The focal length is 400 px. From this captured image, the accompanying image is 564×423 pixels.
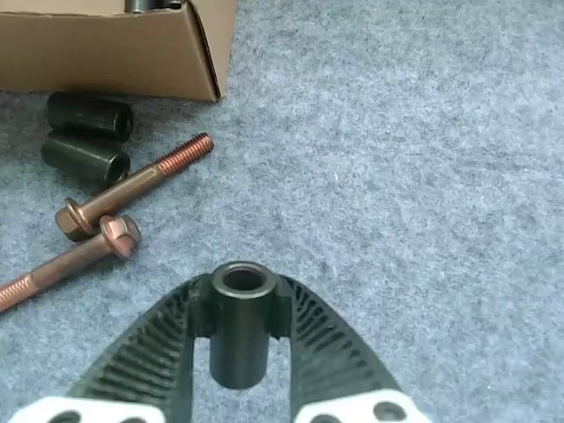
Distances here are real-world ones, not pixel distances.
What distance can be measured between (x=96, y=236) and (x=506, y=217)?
0.18 metres

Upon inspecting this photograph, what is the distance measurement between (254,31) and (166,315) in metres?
0.16

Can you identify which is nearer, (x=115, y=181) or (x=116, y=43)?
(x=116, y=43)

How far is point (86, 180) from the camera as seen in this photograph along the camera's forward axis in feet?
0.60

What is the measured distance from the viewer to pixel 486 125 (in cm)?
19.0

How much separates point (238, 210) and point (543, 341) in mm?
137

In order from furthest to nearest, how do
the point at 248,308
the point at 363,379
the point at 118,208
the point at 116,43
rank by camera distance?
the point at 118,208 > the point at 116,43 > the point at 248,308 > the point at 363,379

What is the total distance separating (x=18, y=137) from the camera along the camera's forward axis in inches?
7.69

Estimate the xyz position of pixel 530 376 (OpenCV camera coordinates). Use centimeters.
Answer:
(10.1, 6.8, 15.8)

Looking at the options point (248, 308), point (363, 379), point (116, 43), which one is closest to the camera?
point (363, 379)

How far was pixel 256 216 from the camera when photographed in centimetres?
18.0

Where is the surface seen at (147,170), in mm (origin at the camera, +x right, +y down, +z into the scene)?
(-57, -15, 178)

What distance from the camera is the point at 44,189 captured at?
0.19 meters

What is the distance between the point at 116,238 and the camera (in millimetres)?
164

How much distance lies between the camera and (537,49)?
20.0 centimetres

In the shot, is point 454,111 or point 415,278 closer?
point 415,278

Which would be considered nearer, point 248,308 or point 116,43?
point 248,308

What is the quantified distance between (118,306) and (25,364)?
4.3 cm

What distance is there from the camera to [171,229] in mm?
179

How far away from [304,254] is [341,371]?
90 mm

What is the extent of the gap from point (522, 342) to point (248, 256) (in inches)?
4.60

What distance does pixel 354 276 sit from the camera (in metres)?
0.17

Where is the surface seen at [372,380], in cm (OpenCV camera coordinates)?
(2.0, 3.6, 8.3)
